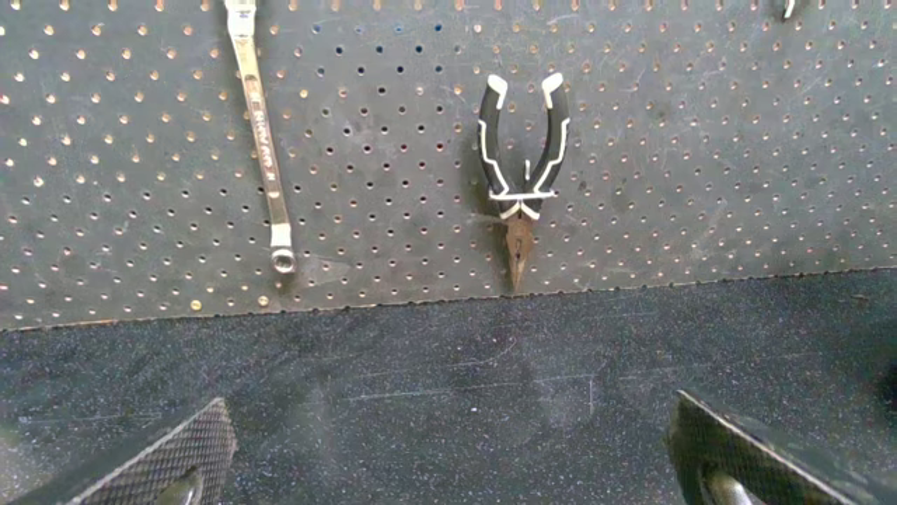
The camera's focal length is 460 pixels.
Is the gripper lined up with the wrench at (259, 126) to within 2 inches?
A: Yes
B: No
B
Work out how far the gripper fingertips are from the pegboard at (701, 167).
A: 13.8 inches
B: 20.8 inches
A
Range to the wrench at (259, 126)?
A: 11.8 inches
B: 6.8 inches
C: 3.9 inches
A
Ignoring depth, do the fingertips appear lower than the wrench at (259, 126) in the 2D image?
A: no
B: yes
B
